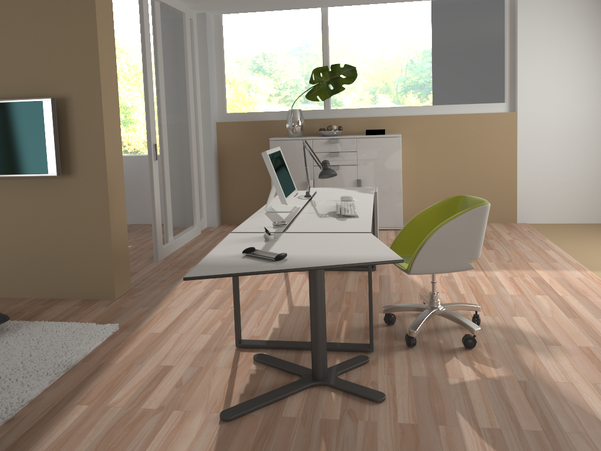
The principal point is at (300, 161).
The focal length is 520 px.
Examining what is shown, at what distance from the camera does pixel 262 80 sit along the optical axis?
650 centimetres

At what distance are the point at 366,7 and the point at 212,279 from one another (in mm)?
3737

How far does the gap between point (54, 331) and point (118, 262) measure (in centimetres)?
77

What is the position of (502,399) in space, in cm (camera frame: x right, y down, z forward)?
(94, 111, 241)

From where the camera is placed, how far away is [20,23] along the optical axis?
3.84 metres

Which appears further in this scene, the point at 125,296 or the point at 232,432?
the point at 125,296

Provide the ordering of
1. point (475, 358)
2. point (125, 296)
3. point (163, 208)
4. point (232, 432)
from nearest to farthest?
point (232, 432)
point (475, 358)
point (125, 296)
point (163, 208)

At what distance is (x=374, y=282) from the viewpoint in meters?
4.12

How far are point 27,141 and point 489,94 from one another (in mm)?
4867

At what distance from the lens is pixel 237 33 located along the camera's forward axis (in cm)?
649

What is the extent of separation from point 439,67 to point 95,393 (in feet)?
16.5

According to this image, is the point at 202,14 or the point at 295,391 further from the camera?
the point at 202,14

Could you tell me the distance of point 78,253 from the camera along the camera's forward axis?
155 inches

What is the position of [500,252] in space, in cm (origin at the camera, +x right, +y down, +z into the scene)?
(188, 86, 485)

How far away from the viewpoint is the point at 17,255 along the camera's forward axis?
13.2 feet

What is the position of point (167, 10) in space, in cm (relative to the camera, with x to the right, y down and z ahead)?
(-137, -156, 533)

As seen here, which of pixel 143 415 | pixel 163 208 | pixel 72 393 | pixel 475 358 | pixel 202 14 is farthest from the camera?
pixel 202 14

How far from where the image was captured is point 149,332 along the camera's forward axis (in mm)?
3310

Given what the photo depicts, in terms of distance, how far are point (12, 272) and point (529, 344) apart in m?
3.73

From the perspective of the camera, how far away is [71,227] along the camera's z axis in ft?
12.9

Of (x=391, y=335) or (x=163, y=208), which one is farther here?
(x=163, y=208)

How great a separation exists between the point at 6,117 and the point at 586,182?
5.87 meters

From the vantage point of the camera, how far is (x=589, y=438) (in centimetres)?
210
